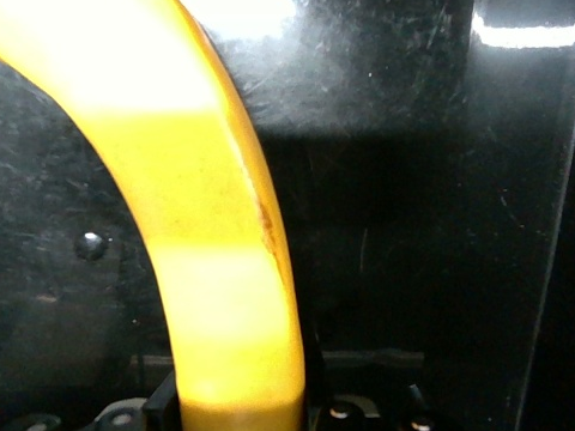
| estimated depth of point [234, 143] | 0.10 m |
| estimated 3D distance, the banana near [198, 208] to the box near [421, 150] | 0.08 m |
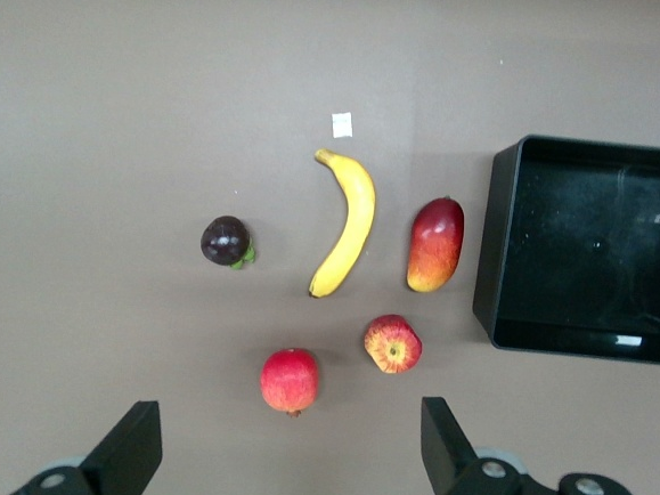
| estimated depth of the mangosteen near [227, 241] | 0.53 m |
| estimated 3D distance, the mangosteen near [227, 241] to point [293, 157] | 0.14 m |
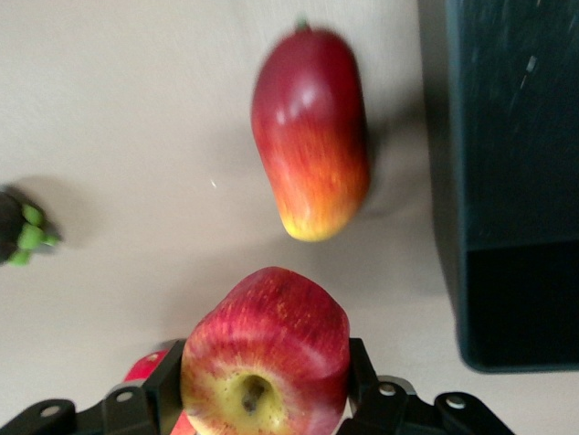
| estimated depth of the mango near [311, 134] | 0.17 m |
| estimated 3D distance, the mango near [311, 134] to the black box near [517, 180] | 0.14 m |
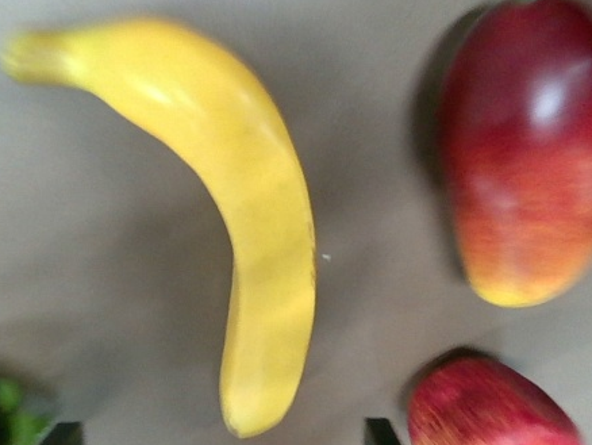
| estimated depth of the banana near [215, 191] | 0.19 m |
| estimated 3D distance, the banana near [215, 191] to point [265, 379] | 0.09 m |
